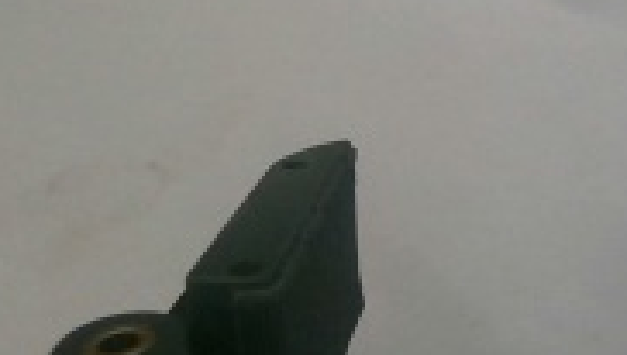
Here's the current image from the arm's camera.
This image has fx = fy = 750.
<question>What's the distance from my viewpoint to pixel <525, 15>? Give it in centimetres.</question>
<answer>21.4</answer>
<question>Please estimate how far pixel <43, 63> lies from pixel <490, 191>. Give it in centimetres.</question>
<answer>13.0</answer>
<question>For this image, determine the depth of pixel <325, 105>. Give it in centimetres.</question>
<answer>20.1</answer>
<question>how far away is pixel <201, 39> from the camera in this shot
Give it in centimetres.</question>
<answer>22.4</answer>
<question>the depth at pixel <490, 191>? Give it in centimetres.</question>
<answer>17.6</answer>
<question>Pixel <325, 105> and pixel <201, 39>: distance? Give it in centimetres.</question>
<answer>4.6</answer>
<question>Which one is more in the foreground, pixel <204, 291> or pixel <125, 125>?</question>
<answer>pixel <204, 291></answer>
